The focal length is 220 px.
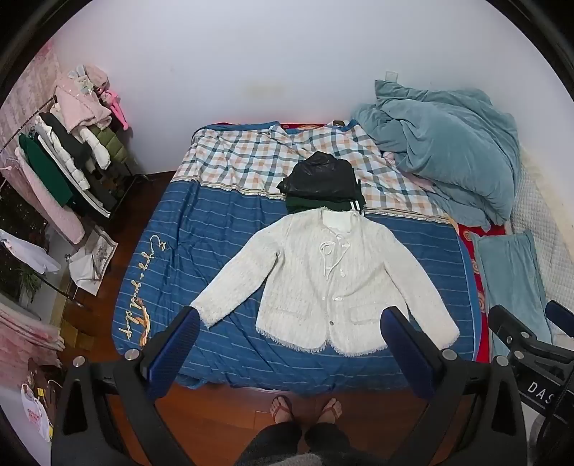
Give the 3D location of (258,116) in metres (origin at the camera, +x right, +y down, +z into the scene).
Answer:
(-0.193, -0.834, 1.261)

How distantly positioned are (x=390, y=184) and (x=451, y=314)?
2.105ft

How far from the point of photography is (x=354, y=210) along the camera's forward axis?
0.840m

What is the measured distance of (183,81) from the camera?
1011mm

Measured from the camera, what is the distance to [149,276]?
0.730 metres

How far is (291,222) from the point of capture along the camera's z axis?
0.836 metres

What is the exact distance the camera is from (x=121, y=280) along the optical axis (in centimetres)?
121.4

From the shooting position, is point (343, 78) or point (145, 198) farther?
point (145, 198)

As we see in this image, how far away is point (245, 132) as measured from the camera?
1.229 meters

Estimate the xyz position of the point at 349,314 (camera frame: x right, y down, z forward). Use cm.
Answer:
(19.5, 22.4, 65.1)

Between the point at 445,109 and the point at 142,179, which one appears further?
the point at 142,179

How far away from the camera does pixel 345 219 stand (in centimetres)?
83.3

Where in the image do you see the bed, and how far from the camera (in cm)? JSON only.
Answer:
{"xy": [230, 222], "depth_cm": 86.9}

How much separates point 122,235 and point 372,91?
2.076m

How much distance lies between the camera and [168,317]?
65.0 cm

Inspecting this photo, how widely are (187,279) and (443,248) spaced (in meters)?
1.035

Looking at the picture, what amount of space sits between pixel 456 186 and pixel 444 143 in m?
0.214

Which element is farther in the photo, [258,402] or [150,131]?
[150,131]
